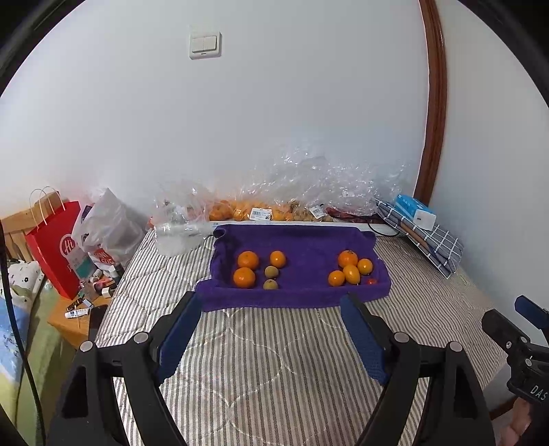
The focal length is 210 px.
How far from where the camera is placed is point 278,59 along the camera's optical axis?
0.435 meters

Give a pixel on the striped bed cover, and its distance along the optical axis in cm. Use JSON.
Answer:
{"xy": [274, 361], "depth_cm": 26.5}

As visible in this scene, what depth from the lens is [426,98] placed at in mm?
498

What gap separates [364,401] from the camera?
0.663 ft

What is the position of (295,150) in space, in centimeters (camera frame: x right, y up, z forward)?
(7.3, 26.1, 59.3)

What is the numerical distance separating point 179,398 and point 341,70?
2.728ft

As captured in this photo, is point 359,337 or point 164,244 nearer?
point 359,337

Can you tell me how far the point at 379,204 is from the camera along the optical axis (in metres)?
0.552

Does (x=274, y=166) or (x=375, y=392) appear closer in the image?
(x=375, y=392)

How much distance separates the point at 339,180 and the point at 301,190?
0.123 m

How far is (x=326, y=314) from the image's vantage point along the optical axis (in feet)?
1.115

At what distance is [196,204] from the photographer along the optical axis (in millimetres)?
484

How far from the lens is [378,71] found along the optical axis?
0.459m

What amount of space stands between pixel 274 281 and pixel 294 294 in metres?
0.050

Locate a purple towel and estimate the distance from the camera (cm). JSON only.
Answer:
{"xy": [301, 246], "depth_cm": 49.3}

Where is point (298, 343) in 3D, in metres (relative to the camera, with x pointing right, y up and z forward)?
(0.041, -0.162, 0.291)

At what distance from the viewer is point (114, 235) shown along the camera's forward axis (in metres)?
0.494

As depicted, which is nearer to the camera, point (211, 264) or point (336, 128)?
point (211, 264)

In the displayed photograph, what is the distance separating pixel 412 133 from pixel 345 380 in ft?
2.607
